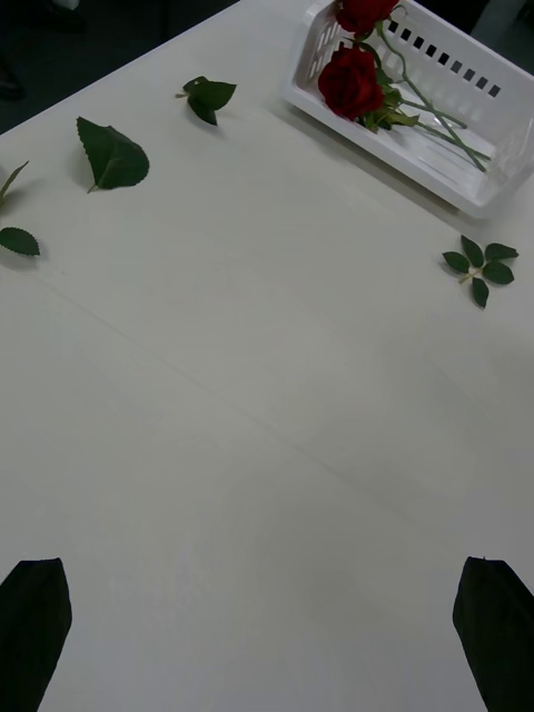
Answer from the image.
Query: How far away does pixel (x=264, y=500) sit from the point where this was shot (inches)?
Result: It's 15.0 inches away.
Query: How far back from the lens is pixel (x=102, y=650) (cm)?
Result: About 30.2 centimeters from the camera.
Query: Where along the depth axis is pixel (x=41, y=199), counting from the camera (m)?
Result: Close to 0.456 meters.
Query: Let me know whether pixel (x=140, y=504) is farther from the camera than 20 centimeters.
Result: Yep
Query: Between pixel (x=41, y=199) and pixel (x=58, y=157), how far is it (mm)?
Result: Around 68 millimeters.
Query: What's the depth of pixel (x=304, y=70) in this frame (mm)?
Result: 631 millimeters.
